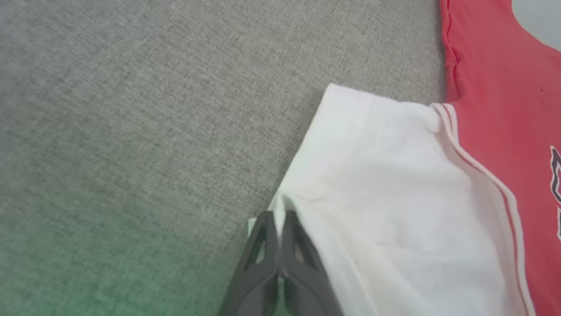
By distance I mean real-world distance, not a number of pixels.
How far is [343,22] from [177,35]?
0.079 meters

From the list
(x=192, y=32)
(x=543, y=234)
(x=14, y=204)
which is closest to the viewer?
(x=14, y=204)

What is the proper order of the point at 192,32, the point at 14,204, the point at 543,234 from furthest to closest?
the point at 543,234 > the point at 192,32 > the point at 14,204

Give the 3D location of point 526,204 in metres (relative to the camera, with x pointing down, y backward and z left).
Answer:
(0.024, -0.157, -0.125)

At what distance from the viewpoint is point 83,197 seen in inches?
3.52

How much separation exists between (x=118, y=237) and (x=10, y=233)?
0.085 feet

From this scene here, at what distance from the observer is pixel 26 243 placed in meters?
0.081

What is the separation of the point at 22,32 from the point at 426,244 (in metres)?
0.153

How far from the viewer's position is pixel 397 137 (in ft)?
0.430

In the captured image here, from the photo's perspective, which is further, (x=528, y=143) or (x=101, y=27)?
(x=528, y=143)

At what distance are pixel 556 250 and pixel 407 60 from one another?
0.406 feet

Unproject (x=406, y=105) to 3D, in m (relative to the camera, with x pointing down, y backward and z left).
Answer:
(-0.023, -0.138, -0.055)

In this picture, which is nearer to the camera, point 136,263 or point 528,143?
point 136,263

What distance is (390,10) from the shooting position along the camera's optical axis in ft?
0.568

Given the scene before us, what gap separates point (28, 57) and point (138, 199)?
5.3cm

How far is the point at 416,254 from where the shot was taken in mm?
117

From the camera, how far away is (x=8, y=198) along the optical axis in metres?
0.083

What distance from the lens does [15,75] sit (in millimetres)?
91

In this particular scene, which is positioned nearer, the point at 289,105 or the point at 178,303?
the point at 178,303

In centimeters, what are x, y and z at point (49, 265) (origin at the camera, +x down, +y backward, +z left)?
(2.8, -8.2, 6.1)

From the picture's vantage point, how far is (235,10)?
0.127 metres

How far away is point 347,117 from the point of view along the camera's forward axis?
126 millimetres

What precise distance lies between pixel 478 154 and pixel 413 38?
0.230 feet
